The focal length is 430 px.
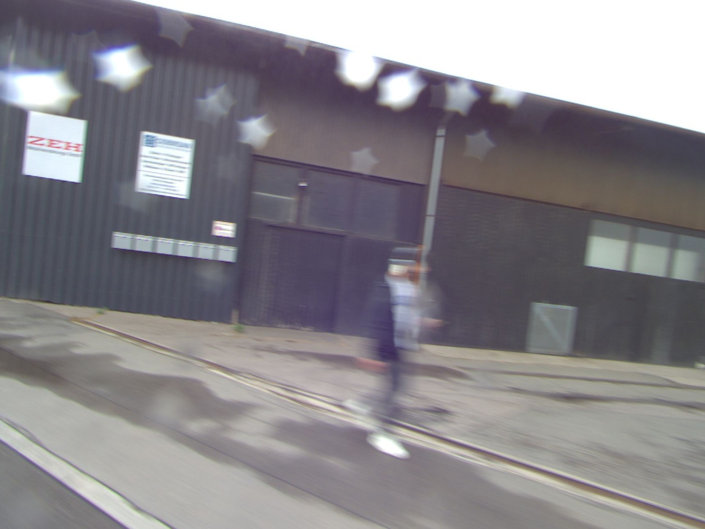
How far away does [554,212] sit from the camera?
1134 centimetres

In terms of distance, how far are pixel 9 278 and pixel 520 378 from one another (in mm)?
10391

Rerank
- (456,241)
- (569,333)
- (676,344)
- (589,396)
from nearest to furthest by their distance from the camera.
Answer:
1. (589,396)
2. (456,241)
3. (569,333)
4. (676,344)

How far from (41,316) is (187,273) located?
2694 millimetres

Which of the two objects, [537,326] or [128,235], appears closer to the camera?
[128,235]

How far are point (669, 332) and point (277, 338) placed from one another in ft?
36.3

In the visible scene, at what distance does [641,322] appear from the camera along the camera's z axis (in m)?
12.2

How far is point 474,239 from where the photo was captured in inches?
428

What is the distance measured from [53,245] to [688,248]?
17047 mm

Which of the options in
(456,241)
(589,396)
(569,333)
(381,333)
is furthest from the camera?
(569,333)

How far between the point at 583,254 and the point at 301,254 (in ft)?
24.4

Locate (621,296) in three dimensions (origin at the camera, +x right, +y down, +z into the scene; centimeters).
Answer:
(736, 83, 1205)

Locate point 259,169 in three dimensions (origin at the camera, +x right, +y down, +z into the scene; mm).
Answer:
(-2105, -2069, 9817)

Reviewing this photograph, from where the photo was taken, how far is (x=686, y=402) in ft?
28.1

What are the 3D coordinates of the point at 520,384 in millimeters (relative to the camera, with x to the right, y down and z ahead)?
(3136, 2168, 8172)

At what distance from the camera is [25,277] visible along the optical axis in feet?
27.9

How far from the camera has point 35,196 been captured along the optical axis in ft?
28.0

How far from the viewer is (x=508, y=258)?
36.5 ft

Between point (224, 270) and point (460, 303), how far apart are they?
225 inches

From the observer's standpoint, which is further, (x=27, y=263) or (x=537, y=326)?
(x=537, y=326)

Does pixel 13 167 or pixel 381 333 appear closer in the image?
pixel 381 333

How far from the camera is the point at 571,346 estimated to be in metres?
11.7

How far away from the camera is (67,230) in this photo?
8.68 m
